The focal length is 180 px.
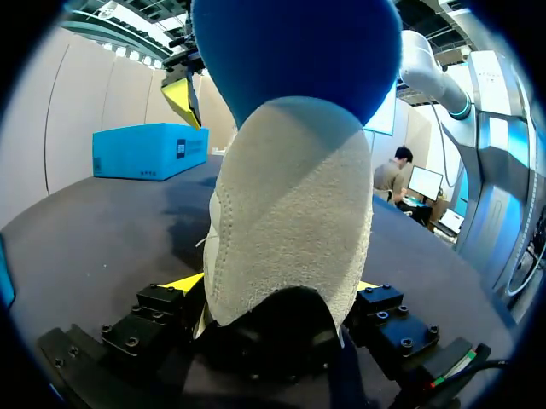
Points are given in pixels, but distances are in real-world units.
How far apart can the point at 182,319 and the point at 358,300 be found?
82 mm

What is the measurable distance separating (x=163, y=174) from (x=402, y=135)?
2561 mm

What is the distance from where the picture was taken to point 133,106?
1.570 meters

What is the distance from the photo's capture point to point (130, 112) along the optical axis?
61.69 inches

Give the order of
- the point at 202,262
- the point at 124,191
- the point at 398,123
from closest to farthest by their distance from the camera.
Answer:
the point at 202,262 < the point at 124,191 < the point at 398,123

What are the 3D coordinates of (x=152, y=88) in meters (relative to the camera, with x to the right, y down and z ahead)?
(-1.619, -1.648, 1.638)

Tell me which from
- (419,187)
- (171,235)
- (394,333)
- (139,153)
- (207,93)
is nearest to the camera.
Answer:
(394,333)

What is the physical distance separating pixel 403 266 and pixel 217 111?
8.842 ft

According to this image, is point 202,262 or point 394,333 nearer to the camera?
point 394,333

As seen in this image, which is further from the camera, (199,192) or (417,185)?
(417,185)

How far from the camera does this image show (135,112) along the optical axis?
162.5 cm

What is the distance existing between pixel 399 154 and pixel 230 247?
2.199 metres

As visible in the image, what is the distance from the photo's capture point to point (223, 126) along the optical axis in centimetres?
228.3

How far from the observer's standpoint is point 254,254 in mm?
59

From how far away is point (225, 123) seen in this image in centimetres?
227.0

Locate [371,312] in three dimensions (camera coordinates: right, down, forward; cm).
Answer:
(4.4, 4.5, 6.0)

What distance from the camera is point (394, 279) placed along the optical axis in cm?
15.5

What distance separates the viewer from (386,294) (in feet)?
0.218

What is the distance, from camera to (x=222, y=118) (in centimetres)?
225.4

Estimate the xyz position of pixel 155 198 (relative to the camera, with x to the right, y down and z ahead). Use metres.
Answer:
(-0.208, -0.020, 0.278)

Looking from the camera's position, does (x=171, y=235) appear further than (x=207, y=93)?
No

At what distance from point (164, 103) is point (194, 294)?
277.4 centimetres

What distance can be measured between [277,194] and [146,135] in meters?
0.435
